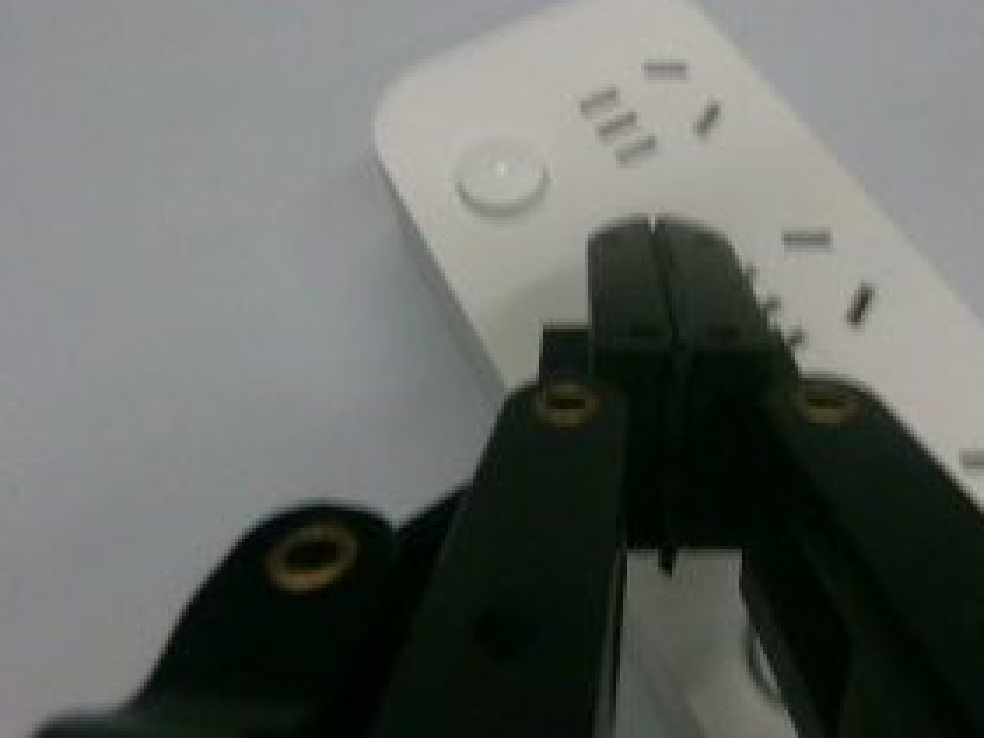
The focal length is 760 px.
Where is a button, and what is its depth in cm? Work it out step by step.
Position in the image: (502, 176)
Edge pixels: (456, 178), (544, 178)
Apparent size = 544 - 456 = 88 px
Real size ~ 1.5 cm
Distance = focal length * real size / apparent size = 760 * 1.5 / 88 = 13.0 cm
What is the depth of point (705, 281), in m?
0.092
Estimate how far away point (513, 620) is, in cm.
5.3
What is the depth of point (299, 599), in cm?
5.6
